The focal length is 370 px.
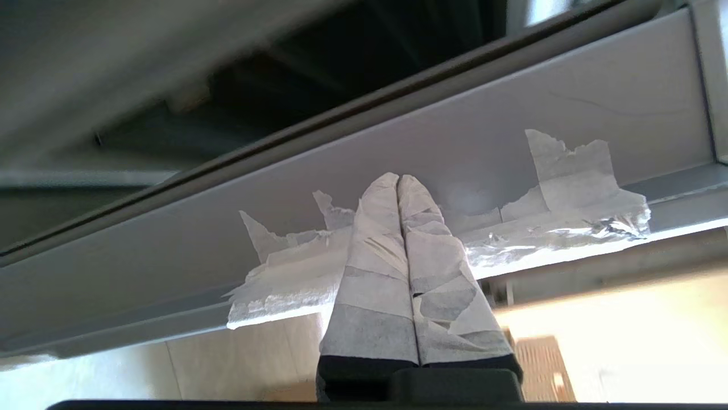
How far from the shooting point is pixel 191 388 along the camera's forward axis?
1.196 metres

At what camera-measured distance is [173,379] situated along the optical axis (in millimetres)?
1159

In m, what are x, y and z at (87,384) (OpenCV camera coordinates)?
(-0.721, 0.459, 0.958)

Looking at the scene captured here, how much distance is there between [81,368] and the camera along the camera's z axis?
0.957m

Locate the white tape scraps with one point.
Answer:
(546, 211)

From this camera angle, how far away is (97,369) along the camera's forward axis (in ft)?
3.240

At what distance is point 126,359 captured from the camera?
106.0 centimetres

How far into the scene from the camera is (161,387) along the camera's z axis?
111.5 cm

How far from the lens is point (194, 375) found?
4.027 ft

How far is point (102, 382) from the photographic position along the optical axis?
98.7 centimetres
